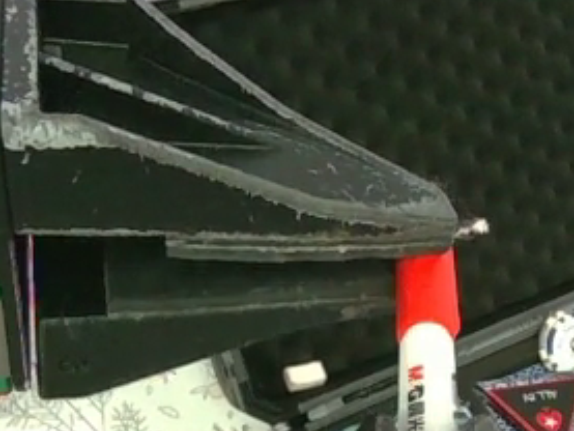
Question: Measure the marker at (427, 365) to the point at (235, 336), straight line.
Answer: The real-world distance between the marker at (427, 365) and the point at (235, 336) is approximately 4.3 centimetres.

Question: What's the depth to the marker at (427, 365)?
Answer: In camera coordinates, the marker at (427, 365) has a depth of 15.3 centimetres.

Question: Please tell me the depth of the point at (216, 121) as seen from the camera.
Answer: Along the camera's viewing axis, the point at (216, 121) is 17.8 centimetres out.

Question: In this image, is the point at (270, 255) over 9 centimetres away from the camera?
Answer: Yes

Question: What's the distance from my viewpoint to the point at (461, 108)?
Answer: The depth of the point at (461, 108) is 50.9 centimetres.

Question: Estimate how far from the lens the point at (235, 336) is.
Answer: Seen from the camera, the point at (235, 336) lies at a depth of 17.9 centimetres.

